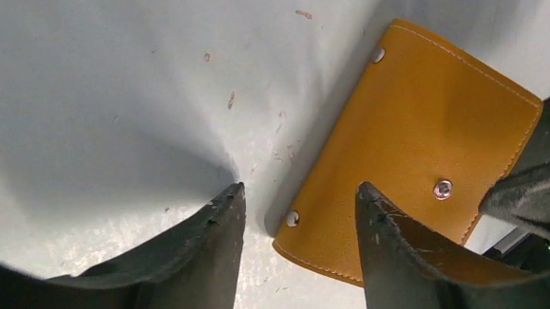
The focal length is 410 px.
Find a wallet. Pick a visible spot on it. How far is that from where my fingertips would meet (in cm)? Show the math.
Where the fingertips would meet: at (296, 191), depth ~ 14.9 cm
Wallet: at (436, 121), depth ~ 16.1 cm
Forward = object depth - fingertip depth = 16.1 - 14.9 = 1.2 cm
Right of the fingertips ~ 5.5 cm
Down from the fingertips ~ -2.6 cm
Distance = sqrt(forward**2 + right**2 + down**2) = sqrt(1.2**2 + 5.5**2 + (-2.6)**2) = 6.2 cm
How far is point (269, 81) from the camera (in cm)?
13.9
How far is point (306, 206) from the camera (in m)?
0.165
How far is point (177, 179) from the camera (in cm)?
13.3
